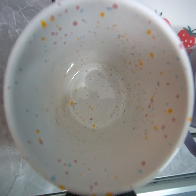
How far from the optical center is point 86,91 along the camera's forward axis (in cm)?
14.1

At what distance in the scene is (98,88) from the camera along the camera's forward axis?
0.142m

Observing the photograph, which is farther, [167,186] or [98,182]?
[167,186]

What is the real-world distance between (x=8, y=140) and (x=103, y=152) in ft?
0.526

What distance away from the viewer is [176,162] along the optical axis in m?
0.180

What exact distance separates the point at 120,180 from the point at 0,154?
0.193 meters

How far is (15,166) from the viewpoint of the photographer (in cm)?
16.7

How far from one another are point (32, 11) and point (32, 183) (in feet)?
0.786

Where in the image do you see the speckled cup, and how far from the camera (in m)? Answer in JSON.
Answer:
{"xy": [97, 94], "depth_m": 0.142}

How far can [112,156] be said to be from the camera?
0.075 metres

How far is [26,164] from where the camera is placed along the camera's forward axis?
0.167 m

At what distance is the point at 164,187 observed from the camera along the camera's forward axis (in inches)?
7.26

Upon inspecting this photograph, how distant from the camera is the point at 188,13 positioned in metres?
0.173

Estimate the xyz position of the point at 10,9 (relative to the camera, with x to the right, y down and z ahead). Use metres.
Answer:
(-0.129, -0.122, 0.163)

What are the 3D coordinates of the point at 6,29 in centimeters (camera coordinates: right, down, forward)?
(-13.4, -9.5, 16.3)

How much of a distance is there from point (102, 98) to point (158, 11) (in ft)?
0.526

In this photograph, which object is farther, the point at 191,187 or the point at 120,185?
the point at 191,187
